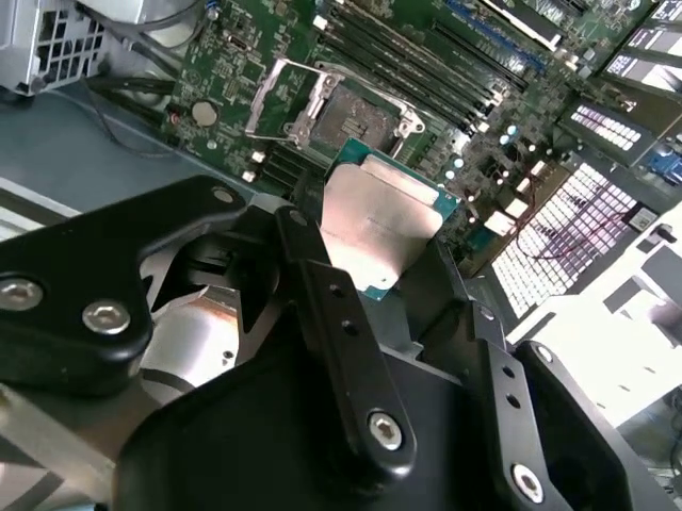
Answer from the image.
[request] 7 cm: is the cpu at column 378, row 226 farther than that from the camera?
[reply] Yes
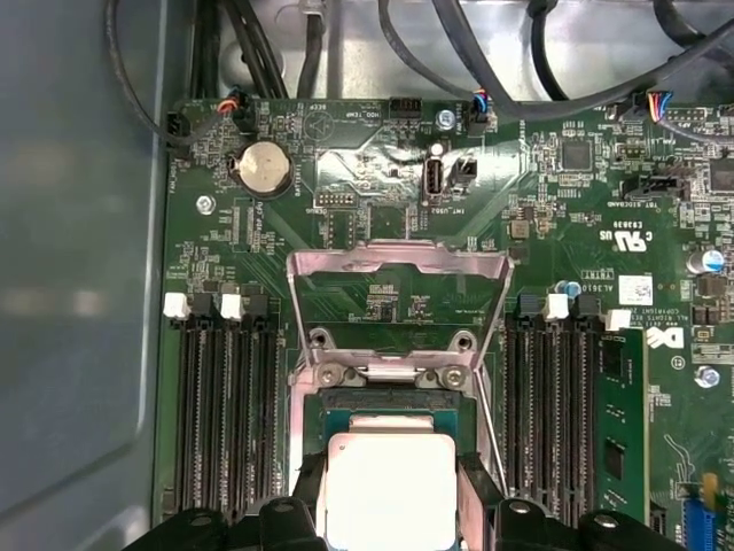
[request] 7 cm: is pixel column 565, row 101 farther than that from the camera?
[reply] Yes
